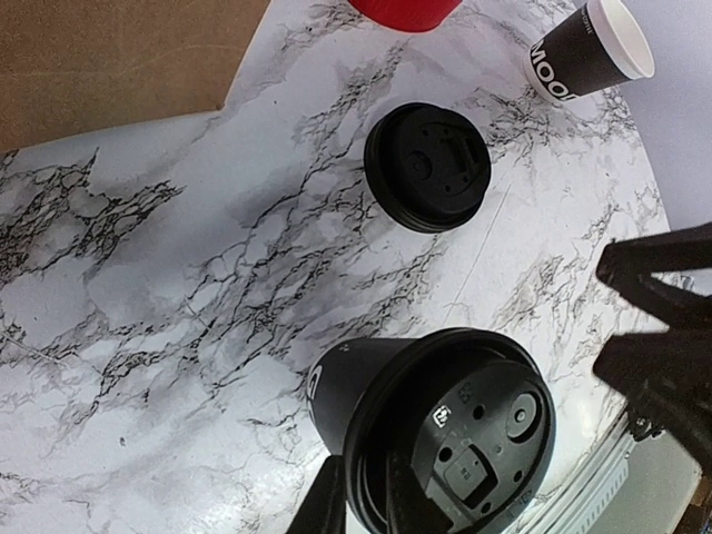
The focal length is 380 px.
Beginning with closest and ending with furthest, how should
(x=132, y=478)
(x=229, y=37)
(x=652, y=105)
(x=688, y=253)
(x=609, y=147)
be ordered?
1. (x=688, y=253)
2. (x=229, y=37)
3. (x=132, y=478)
4. (x=609, y=147)
5. (x=652, y=105)

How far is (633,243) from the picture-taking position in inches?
3.65

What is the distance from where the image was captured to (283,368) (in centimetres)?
20.5

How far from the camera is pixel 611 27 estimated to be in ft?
0.68

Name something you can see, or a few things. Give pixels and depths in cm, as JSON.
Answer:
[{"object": "open black white-rimmed cup", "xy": [590, 49], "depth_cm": 23.4}]

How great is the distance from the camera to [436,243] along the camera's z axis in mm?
251

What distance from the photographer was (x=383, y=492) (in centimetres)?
9.9

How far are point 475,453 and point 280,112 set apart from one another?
0.678ft

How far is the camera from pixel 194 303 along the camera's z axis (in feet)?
0.61

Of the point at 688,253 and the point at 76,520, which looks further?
the point at 76,520

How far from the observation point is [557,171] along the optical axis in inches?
12.38

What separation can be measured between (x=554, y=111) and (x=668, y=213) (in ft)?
0.99

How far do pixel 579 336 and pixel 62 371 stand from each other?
1.313ft

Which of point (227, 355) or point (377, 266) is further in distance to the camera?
point (377, 266)

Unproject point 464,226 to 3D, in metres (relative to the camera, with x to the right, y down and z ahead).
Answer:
(0.073, -0.034, 0.262)

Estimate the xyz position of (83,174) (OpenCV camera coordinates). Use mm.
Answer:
(-155, -56, 164)

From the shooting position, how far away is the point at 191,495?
177mm

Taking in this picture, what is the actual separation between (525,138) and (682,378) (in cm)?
28.2
